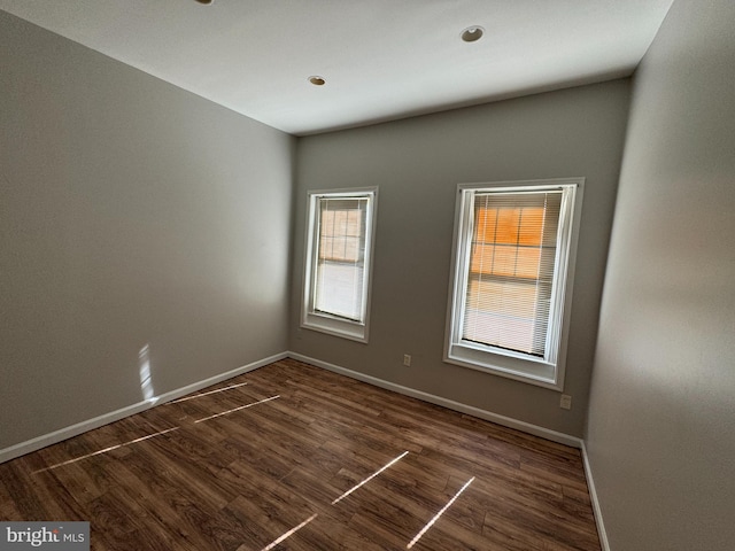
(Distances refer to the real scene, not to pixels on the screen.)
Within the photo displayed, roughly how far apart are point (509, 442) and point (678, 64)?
2.50 meters

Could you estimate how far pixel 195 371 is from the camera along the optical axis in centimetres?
287

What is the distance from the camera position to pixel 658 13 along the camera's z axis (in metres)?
1.52

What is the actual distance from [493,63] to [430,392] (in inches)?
108

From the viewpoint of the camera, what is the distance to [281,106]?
2828 millimetres

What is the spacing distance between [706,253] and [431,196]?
6.73 feet

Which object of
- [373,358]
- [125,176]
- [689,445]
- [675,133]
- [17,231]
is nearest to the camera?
[689,445]

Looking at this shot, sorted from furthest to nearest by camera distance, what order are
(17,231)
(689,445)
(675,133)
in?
(17,231) > (675,133) > (689,445)

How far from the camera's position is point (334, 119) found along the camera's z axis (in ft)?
10.1

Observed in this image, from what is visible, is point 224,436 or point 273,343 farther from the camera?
point 273,343

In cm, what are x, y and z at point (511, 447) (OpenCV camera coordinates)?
(112, 133, 230)

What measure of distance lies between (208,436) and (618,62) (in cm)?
385

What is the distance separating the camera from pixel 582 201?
7.30 ft

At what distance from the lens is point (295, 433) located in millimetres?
2322

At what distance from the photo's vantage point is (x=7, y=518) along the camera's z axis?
1478 mm

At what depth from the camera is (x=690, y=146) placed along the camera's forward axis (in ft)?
3.64

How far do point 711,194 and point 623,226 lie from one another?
1020 millimetres

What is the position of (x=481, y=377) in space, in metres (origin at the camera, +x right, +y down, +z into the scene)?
(1.02, 0.91, 2.65)

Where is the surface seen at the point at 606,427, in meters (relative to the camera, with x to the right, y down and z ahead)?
(1.38, 0.88, 1.71)

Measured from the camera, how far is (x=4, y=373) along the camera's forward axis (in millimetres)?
1832

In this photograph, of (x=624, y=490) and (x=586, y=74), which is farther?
(x=586, y=74)

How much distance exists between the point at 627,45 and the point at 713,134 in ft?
4.18

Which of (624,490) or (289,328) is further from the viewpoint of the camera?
(289,328)
